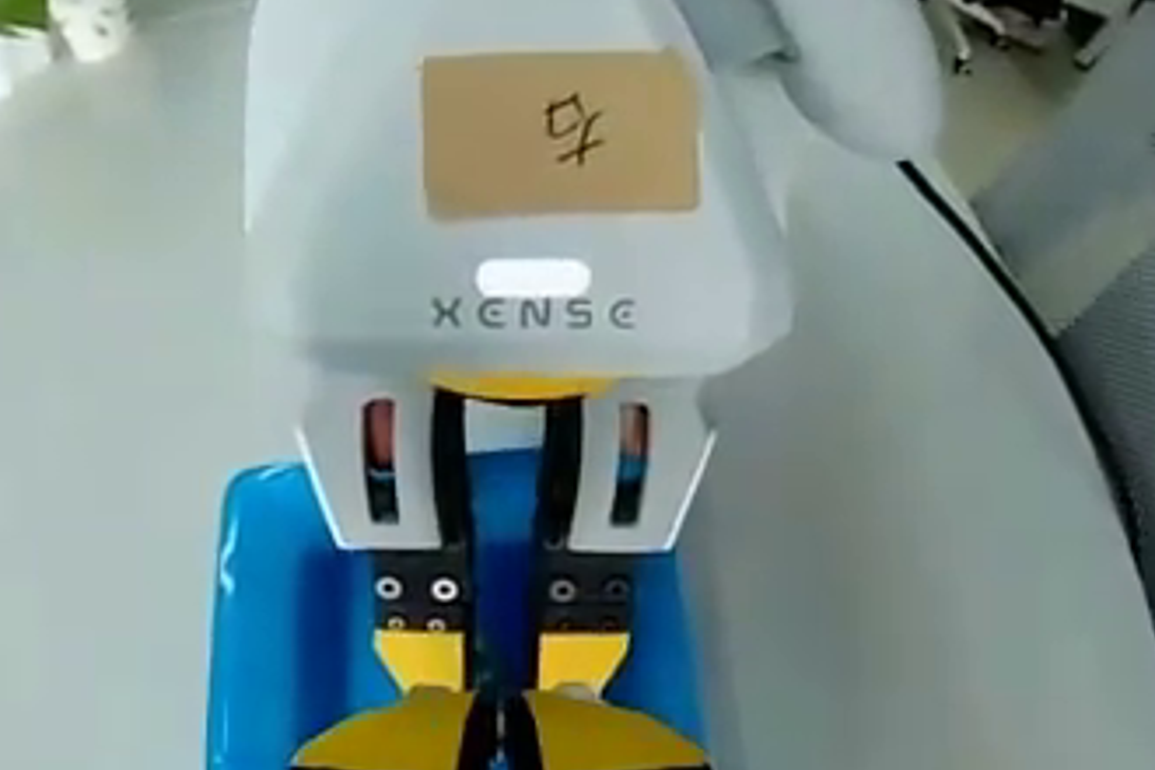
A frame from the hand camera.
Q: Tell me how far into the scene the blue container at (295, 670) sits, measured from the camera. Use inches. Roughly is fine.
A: 8 inches or so.
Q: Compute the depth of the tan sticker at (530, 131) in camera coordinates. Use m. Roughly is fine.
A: About 0.07 metres.
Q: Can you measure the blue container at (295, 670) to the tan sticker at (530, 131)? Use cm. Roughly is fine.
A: About 20 centimetres, straight-line.
